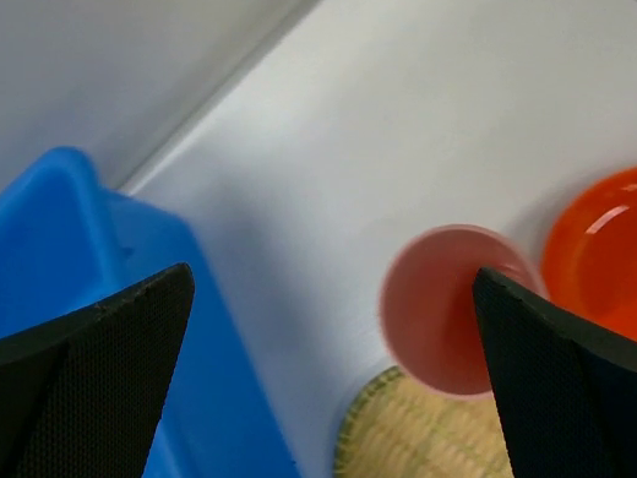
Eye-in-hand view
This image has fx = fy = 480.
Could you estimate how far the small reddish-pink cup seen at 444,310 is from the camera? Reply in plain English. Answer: Estimated at 32.2 cm.
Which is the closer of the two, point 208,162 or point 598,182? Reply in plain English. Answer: I'd say point 598,182.
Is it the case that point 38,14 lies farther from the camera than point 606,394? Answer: Yes
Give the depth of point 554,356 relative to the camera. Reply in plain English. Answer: 8.8 cm, roughly.
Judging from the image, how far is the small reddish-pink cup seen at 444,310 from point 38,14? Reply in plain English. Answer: About 39.2 cm apart.
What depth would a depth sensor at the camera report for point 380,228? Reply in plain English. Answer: About 40.6 cm.
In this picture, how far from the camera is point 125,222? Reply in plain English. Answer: The camera is 40.2 cm from point 125,222.
